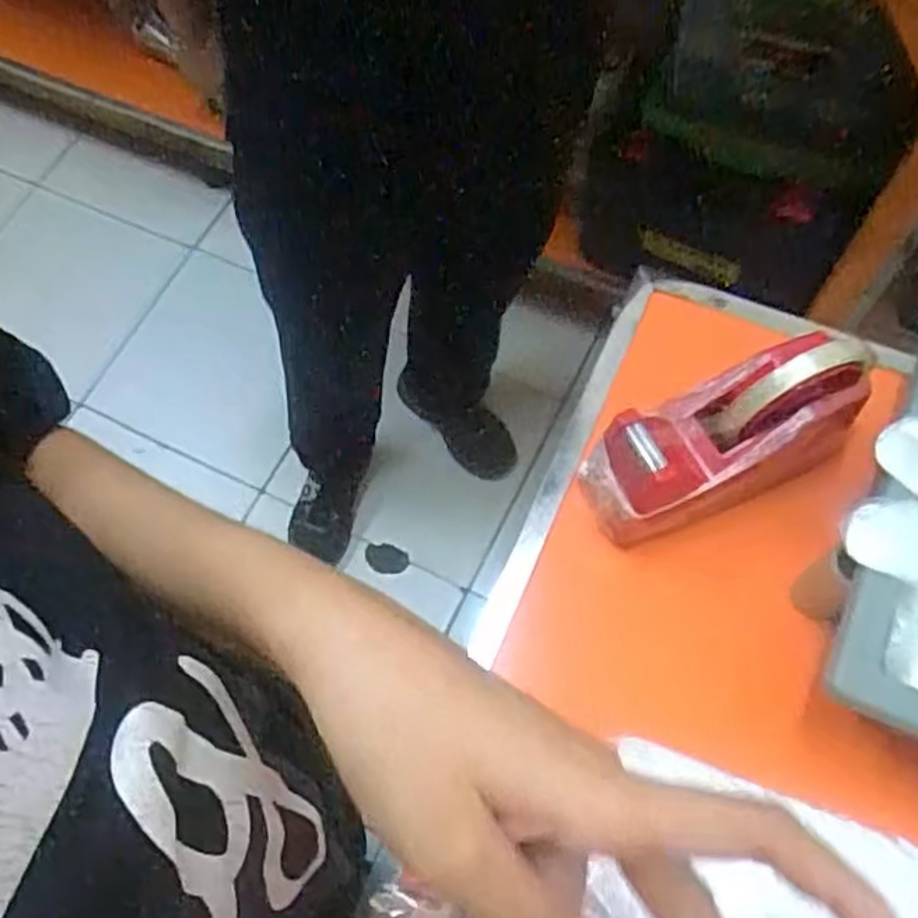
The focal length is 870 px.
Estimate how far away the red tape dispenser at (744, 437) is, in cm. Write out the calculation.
Edge pixels: (583, 490), (874, 361)
Physical span ≈ 19.1 cm
Apparent span = √((874 − 583)² + (490 − 361)²) = 318 px
Distance = focal length × physical span ÷ apparent span = 870 × 19.1 ÷ 318 = 52.3 cm
